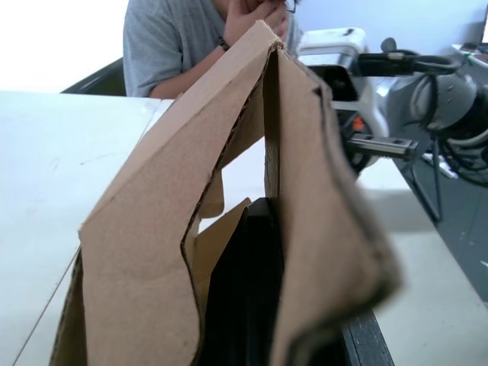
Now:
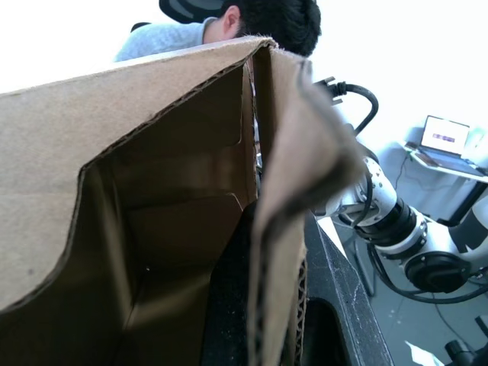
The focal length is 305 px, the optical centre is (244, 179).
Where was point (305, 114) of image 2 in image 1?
moved
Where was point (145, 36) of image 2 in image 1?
out of view
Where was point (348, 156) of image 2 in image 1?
on the gripper
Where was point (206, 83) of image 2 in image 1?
on the gripper
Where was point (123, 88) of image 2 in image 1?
moved
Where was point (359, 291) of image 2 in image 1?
on the gripper
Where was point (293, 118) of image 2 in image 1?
moved
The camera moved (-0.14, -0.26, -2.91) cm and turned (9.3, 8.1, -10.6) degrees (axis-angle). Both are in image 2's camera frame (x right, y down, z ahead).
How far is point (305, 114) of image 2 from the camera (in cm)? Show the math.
Match in image 1: it moved, so can't triangulate
Depth ≈ 7.5 cm
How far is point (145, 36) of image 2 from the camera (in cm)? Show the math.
Match in image 1: out of view, so can't triangulate
Depth ≈ 86.4 cm
